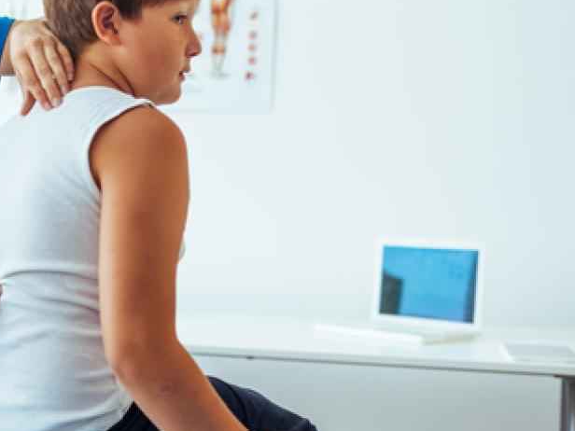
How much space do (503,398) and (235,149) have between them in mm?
974

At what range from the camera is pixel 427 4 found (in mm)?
3012

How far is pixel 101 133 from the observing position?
1.09m

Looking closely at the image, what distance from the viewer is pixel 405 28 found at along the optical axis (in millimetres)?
3019

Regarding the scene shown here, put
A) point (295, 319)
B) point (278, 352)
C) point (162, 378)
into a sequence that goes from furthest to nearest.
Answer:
point (295, 319) > point (278, 352) > point (162, 378)

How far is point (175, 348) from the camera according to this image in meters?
1.08

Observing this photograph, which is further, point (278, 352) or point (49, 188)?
point (278, 352)

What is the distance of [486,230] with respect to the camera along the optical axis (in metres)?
3.01

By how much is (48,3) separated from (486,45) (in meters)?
1.93

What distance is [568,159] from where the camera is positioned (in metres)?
2.98

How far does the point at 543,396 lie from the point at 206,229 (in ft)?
3.26

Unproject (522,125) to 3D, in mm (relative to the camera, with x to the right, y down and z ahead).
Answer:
(612, -240, 2989)

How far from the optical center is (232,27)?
3.09 m

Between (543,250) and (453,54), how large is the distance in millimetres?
567

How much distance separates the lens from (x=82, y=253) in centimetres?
112

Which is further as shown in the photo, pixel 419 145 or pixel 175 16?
pixel 419 145

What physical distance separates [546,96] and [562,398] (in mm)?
812

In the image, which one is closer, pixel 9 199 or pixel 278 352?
pixel 9 199

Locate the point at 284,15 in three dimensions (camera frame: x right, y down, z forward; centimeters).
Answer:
(-1, -56, 307)

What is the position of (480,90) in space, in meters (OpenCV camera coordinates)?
(0.51, -0.34, 3.00)

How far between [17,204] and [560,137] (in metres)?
2.11

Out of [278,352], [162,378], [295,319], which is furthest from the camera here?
[295,319]

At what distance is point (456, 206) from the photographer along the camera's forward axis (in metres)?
3.01
